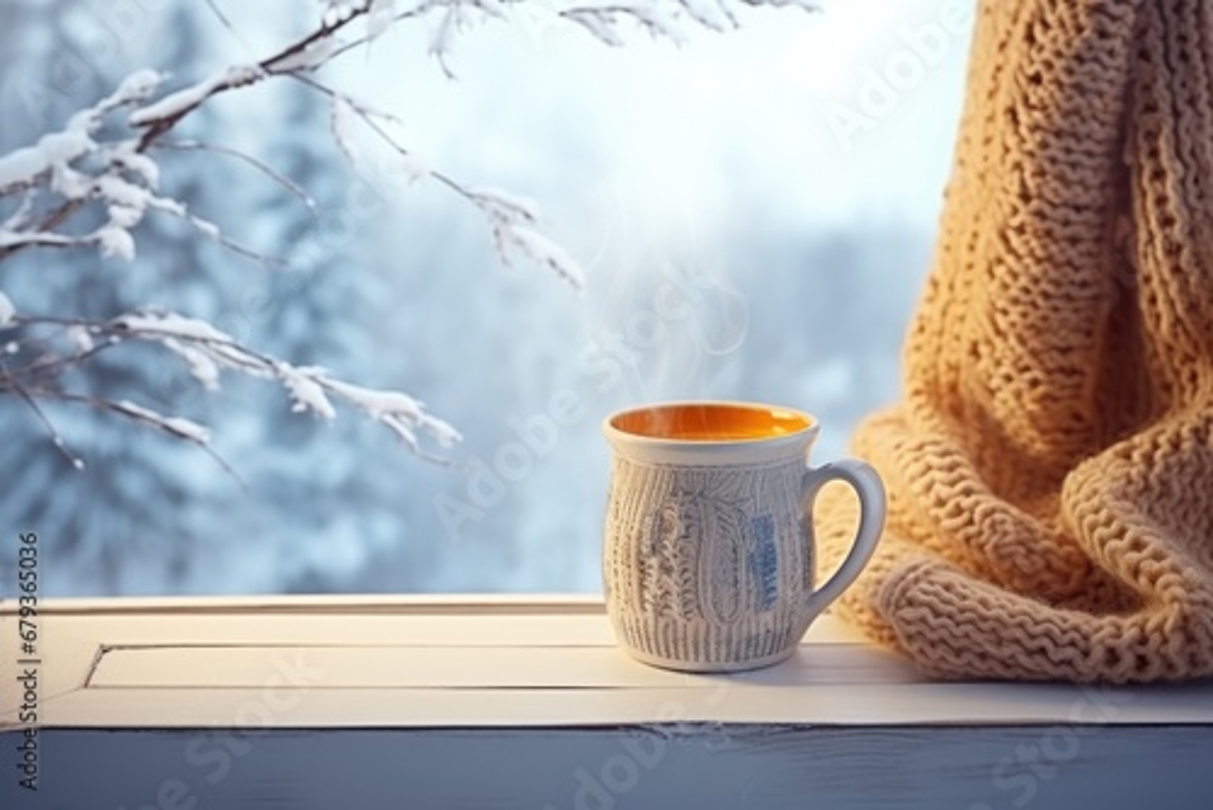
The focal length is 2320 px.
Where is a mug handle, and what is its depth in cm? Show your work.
Location: (862, 534)
Edges: (806, 629), (857, 459)
Size in pixels = sqrt((857 - 806)^2 + (629 - 459)^2) = 177 px
Actual size ≈ 7.2 cm
Depth = focal length * actual size / size in pixels = 2320 * 7.2 / 177 = 94.4 cm
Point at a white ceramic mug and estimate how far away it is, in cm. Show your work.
Location: (721, 532)
Edges: (690, 670), (753, 403)
Size in pixels = sqrt((753 - 690)^2 + (670 - 403)^2) = 274 px
Actual size ≈ 10.9 cm
Depth = focal length * actual size / size in pixels = 2320 * 10.9 / 274 = 92.3 cm
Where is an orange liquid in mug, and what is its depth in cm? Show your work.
Location: (712, 423)
Edges: (612, 423), (811, 423)
Size in pixels = 811 - 612 = 199 px
Actual size ≈ 8.4 cm
Depth = focal length * actual size / size in pixels = 2320 * 8.4 / 199 = 97.9 cm
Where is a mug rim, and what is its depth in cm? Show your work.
Location: (712, 442)
Edges: (602, 425), (818, 423)
Size in pixels = sqrt((818 - 602)^2 + (425 - 423)^2) = 216 px
Actual size ≈ 8.8 cm
Depth = focal length * actual size / size in pixels = 2320 * 8.8 / 216 = 94.5 cm
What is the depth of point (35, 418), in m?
1.031
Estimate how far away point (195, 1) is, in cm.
99.4
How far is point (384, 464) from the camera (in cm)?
104.4
